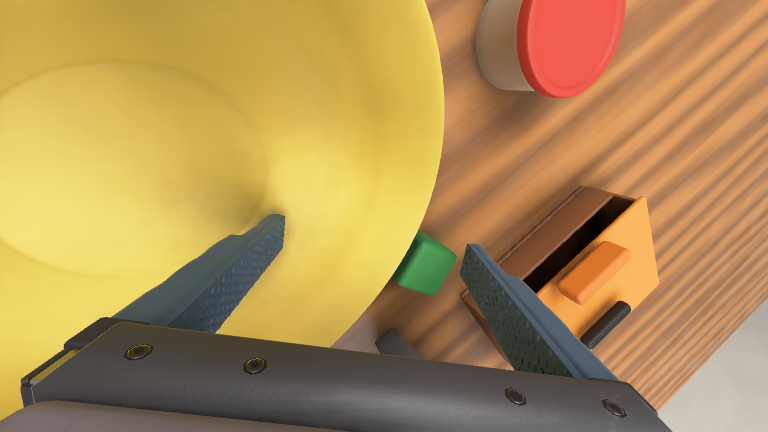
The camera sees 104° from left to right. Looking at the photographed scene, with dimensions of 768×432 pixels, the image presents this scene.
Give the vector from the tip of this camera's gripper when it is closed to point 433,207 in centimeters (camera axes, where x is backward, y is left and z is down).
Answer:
(-5.2, -4.8, -2.8)

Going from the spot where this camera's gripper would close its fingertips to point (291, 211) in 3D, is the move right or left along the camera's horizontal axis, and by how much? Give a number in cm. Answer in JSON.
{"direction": "left", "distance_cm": 5.7}

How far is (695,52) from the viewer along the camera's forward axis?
0.33m

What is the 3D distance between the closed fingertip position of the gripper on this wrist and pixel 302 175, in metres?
0.07

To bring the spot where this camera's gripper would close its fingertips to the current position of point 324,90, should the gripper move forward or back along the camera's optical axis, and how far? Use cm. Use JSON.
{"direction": "back", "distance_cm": 4.7}

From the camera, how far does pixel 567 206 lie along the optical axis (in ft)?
1.03

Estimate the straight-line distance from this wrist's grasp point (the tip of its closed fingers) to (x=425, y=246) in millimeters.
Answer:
38

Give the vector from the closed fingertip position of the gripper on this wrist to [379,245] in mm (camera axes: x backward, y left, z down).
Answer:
(-6, -3, 0)

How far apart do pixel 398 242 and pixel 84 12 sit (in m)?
0.17

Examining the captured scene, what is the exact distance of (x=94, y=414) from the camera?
0.162 feet

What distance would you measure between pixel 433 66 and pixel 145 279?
0.19 metres

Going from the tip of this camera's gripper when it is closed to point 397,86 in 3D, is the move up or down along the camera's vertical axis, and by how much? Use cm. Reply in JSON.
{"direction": "up", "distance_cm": 8.4}

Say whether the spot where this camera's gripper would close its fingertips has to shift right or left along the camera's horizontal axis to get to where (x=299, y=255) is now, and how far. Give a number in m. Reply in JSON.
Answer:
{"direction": "left", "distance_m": 0.056}

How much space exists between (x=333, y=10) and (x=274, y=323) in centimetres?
19.4

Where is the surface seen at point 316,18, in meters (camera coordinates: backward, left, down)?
(-0.129, 0.029, -0.084)

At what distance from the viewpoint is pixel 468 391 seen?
2.68 inches

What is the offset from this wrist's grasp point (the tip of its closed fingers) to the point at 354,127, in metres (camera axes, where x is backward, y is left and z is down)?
(0.028, 0.012, -0.073)

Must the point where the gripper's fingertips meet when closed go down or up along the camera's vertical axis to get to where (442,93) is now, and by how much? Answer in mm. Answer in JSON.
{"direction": "up", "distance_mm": 77}

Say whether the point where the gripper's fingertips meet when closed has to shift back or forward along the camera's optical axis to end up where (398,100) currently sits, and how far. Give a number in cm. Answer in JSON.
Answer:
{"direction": "back", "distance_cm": 5.3}

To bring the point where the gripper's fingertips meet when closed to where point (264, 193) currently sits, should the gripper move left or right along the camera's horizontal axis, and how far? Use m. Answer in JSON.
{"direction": "left", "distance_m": 0.070}
